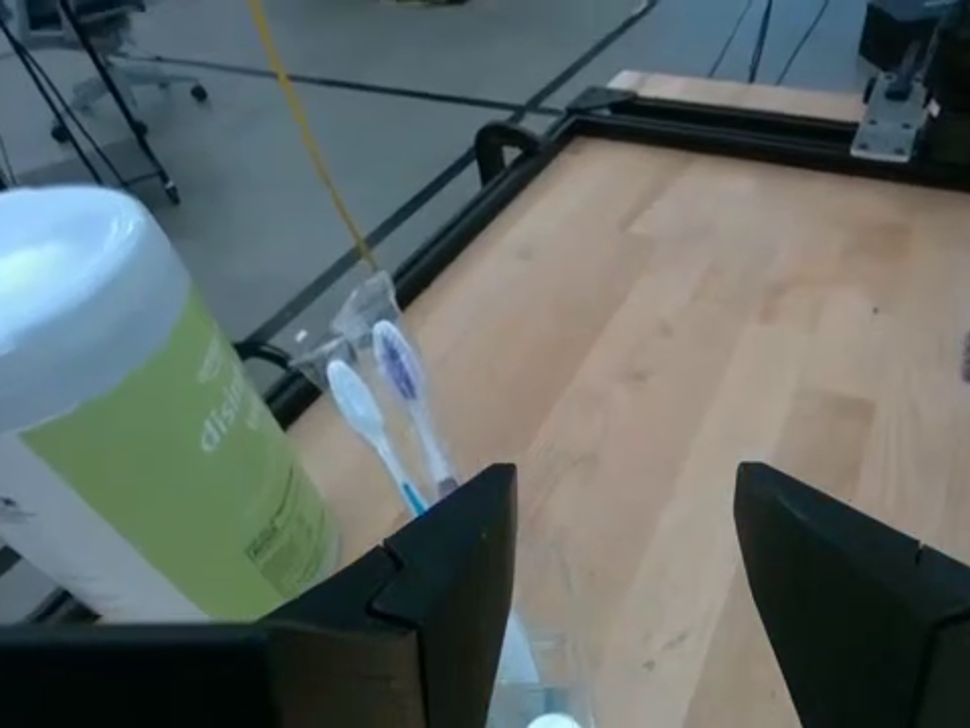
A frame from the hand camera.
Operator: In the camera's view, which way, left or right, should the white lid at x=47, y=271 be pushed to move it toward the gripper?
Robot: Right
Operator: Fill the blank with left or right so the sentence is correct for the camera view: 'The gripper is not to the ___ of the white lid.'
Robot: Left
